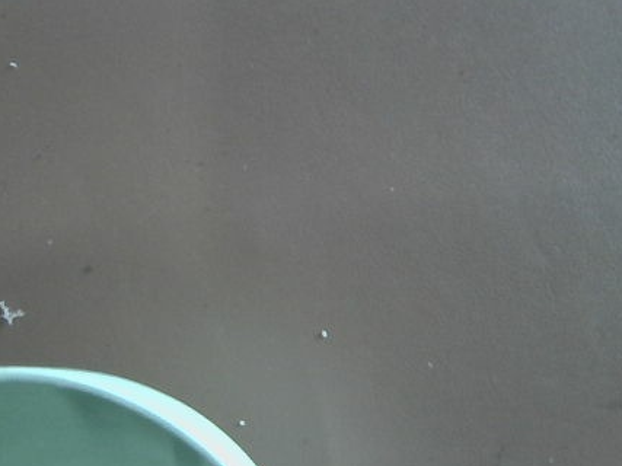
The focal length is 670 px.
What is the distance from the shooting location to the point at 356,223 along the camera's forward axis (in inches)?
7.68

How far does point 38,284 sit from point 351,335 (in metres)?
0.10

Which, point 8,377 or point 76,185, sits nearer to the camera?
point 8,377

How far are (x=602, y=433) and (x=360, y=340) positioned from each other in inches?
2.74

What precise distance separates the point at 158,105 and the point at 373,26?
6.8 centimetres

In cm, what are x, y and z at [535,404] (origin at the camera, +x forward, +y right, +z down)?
(19.1, 6.2, 4.7)

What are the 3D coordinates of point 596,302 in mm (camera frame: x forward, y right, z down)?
(190, 78, 19)

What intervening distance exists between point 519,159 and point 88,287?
0.13 meters

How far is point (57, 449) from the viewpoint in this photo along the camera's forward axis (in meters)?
0.19

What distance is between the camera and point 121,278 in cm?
20.1

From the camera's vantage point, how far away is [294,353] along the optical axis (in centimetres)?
19.7

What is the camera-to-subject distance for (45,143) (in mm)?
203

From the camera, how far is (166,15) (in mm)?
200

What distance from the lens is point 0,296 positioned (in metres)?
0.20

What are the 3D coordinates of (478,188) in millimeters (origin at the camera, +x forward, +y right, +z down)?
(192, 47, -13)

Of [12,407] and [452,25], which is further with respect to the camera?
[452,25]

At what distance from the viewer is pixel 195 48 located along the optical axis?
0.20m

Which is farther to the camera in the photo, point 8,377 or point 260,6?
point 260,6

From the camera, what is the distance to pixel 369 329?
0.20 meters

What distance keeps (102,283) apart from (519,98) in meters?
0.13
